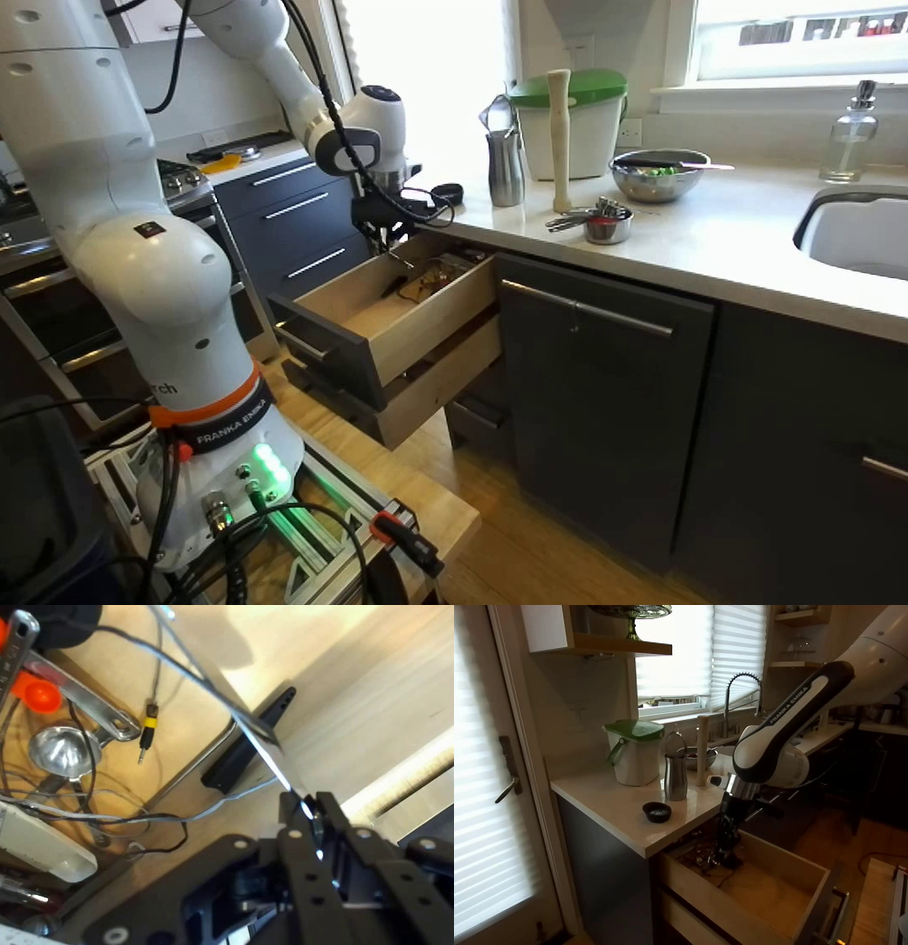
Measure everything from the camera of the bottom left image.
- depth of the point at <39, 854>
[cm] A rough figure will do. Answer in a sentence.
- The z-distance from the camera to the point at <39, 854> is 29 centimeters.
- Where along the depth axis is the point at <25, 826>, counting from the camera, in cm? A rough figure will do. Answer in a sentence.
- The point at <25, 826> appears at a camera distance of 27 centimeters.
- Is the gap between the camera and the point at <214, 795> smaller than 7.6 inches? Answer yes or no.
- no
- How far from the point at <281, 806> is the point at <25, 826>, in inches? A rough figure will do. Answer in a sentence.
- The point at <281, 806> lies at a distance from the point at <25, 826> of about 8 inches.
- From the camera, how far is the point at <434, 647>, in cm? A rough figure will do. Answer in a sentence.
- The point at <434, 647> lies at roughly 23 centimeters from the camera.
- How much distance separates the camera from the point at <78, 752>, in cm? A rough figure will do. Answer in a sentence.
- From where the picture was taken, the point at <78, 752> is about 24 centimeters away.
